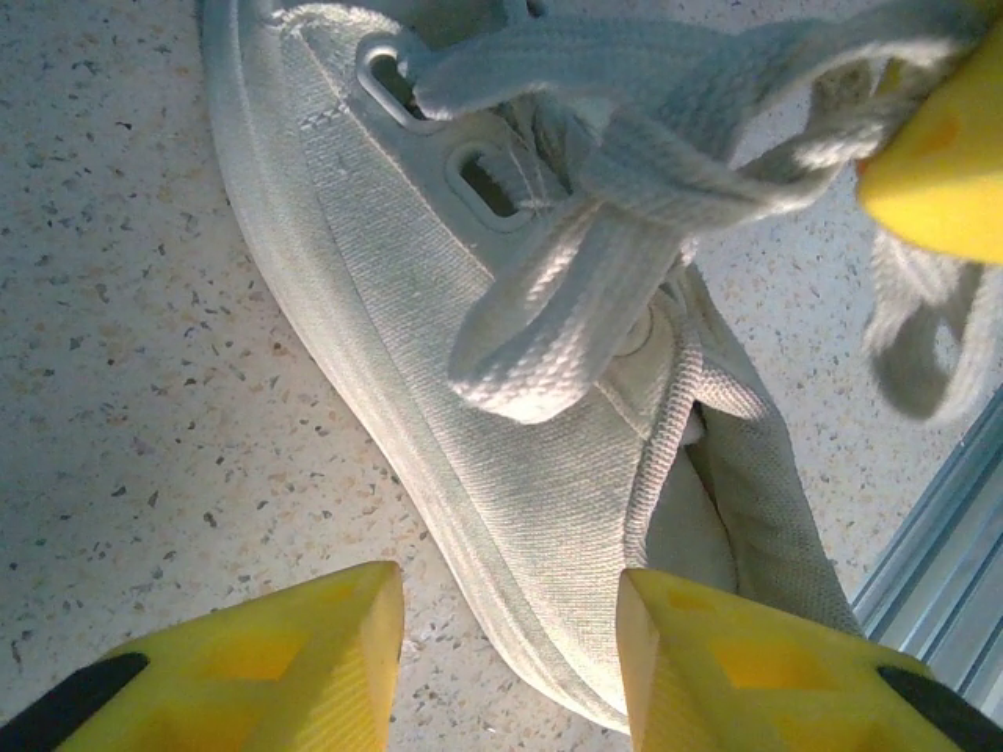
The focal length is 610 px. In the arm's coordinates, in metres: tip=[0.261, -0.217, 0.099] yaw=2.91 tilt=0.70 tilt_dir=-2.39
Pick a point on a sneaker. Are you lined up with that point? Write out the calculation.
Sneaker: at (530, 325)
Where the gripper would land if it went straight down: (380, 521)
Gap right in the image ≈ 0.002 m
Gap up in the image ≈ 0.042 m
Image right, in the arm's axes = (cos(yaw), sin(yaw)) = (cos(2.91), sin(2.91)) = (-0.973, 0.230)
Image up, in the arm's axes = (-sin(yaw), cos(yaw)) = (-0.230, -0.973)
Move = gap right × image right + gap up × image up = 0.002 × (-0.973, 0.230) + 0.042 × (-0.230, -0.973) = (-0.012, -0.040) m
Goal = tip + move = (0.261, -0.217) + (-0.012, -0.040) = (0.249, -0.257) m
Length of the move = √((-0.012)² + (-0.040)²) = 0.042 m
Lined up (within 0.02 m)? 0.042 ≥ 0.02, so no
